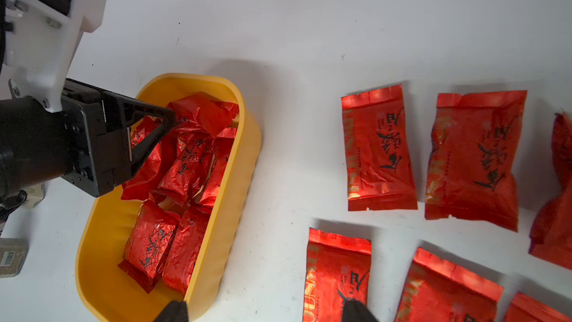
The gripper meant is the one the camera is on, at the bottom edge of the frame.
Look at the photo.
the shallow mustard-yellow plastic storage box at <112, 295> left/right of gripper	left
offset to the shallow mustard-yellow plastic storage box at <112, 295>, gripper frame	left by 15.6 cm, down by 14.5 cm, forward by 12.1 cm
